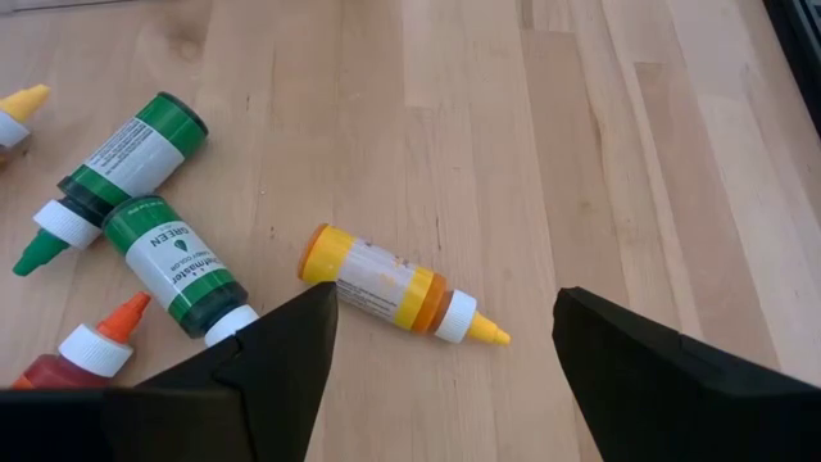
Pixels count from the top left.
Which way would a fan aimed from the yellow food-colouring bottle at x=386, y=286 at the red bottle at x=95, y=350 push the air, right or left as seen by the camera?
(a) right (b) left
b
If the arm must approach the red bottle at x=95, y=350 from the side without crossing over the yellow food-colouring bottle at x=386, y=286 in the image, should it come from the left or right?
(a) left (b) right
a
